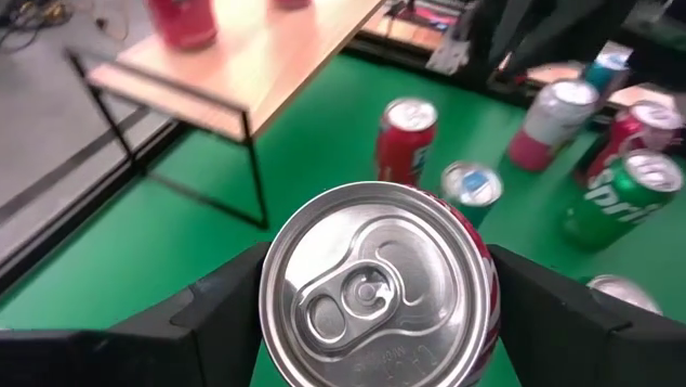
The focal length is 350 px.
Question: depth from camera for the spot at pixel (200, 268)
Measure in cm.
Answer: 39.1 cm

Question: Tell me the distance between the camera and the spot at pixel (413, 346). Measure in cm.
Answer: 7.2 cm

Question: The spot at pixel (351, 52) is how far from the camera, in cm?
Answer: 68.1 cm

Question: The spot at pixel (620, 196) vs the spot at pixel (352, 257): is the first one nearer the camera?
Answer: no

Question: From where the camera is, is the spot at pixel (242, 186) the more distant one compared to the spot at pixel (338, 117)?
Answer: no

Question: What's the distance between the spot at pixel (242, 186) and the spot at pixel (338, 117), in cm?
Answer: 19.6 cm

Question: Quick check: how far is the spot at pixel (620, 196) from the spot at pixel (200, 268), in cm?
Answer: 46.0 cm

